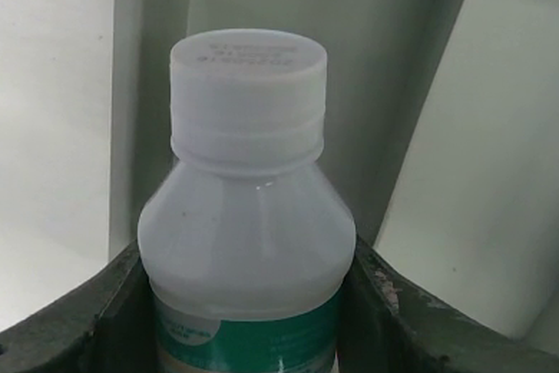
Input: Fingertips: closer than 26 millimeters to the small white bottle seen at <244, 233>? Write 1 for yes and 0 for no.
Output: 0
